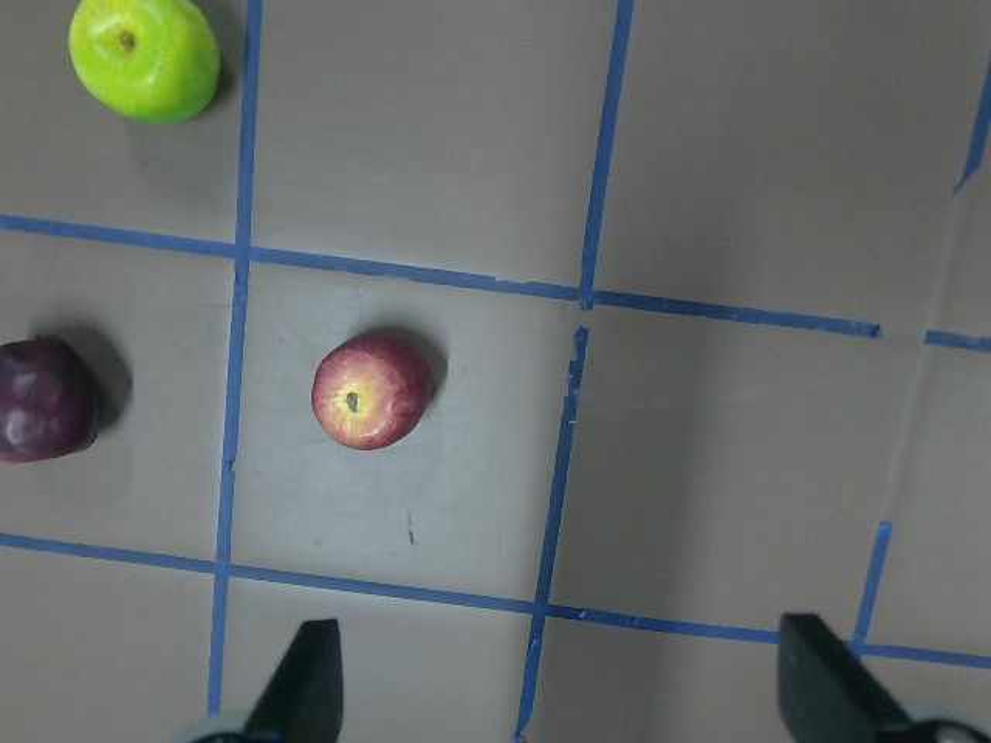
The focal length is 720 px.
Edge to edge, the red apple at 373,383 spans 8 cm.
The z-distance from the camera to the maroon apple at 50,393 is 46 cm.
From the viewpoint of this photo, the green apple at 146,54 is 41 cm away.
